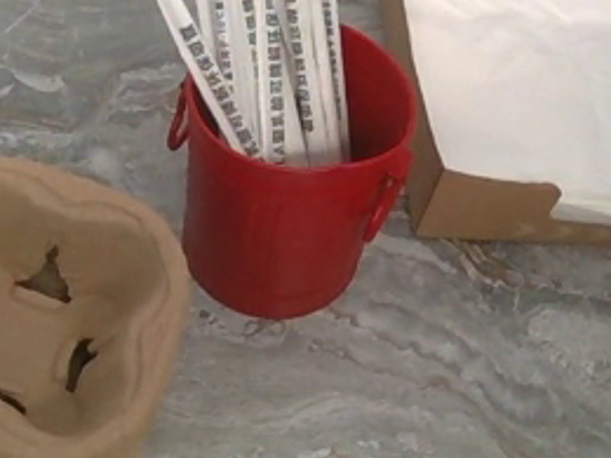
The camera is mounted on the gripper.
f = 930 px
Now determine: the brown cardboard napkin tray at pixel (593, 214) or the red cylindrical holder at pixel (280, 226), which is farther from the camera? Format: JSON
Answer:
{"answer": "brown cardboard napkin tray"}
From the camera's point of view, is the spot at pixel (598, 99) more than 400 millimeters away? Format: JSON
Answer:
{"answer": true}
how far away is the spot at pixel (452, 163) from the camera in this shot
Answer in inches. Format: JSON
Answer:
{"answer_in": 18.4}
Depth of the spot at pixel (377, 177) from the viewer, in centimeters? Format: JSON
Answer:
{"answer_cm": 38.2}
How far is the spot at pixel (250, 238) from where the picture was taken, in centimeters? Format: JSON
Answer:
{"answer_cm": 40.5}
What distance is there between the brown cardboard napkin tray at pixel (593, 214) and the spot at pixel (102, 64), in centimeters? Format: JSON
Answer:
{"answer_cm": 28.8}
